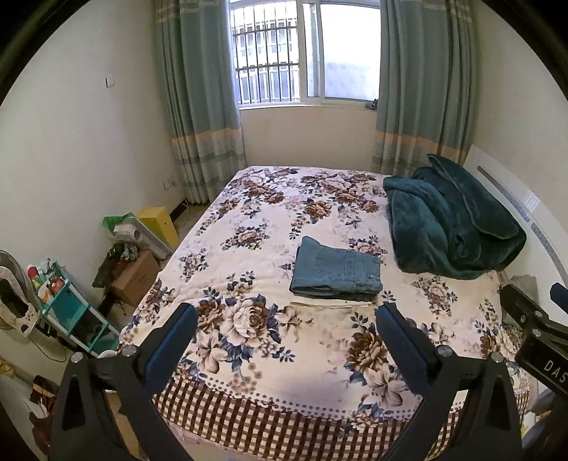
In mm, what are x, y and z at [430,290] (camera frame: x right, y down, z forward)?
(600, 211, 734)

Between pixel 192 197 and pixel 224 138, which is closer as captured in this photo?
pixel 224 138

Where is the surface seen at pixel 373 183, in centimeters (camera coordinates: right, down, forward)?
(60.2, -38.0, 135.5)

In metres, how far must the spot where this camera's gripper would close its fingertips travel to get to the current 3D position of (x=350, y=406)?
0.57

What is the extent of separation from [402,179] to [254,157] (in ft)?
4.21

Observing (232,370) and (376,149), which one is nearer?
(232,370)

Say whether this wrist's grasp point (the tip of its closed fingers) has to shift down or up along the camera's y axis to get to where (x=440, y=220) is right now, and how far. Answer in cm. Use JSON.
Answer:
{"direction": "up", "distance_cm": 12.4}

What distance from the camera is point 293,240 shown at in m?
0.99

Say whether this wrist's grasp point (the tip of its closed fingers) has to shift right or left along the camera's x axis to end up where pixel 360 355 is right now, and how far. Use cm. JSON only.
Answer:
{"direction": "right", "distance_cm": 23.4}

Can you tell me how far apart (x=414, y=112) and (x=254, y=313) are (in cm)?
170.9

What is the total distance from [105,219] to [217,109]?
125.6 cm

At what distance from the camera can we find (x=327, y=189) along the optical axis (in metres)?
1.32

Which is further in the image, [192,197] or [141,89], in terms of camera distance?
[192,197]

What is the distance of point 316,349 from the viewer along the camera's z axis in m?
0.60

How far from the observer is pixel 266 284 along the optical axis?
801 mm

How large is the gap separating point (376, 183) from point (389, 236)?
54.3 centimetres

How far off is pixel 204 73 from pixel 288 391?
204.9 cm

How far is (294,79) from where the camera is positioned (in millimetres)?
1510

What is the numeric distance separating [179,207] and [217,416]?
2091 millimetres

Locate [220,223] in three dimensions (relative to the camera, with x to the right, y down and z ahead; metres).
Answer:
(-0.352, -0.084, 1.129)

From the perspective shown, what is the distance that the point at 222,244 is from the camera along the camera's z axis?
1.00 m

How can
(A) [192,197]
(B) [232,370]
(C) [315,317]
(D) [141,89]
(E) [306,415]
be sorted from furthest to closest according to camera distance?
1. (A) [192,197]
2. (D) [141,89]
3. (C) [315,317]
4. (B) [232,370]
5. (E) [306,415]

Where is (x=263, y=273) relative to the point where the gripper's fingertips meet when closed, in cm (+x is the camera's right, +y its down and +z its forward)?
(-8.9, 10.0, 71.5)

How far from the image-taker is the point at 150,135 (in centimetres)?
150.0

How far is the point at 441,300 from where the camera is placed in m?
0.69

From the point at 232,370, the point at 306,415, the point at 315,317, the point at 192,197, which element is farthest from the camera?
the point at 192,197

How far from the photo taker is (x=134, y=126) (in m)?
1.29
